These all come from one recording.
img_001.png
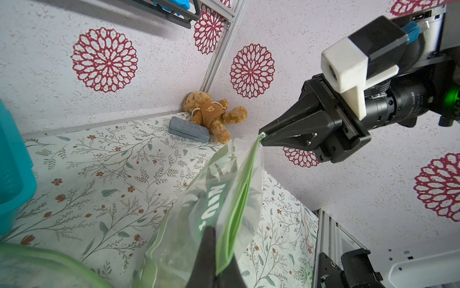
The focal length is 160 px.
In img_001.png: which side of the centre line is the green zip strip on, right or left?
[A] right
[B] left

[B]

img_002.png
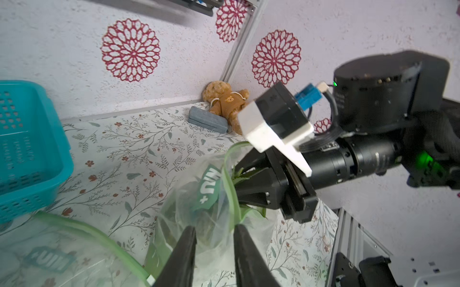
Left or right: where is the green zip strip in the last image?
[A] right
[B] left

[B]

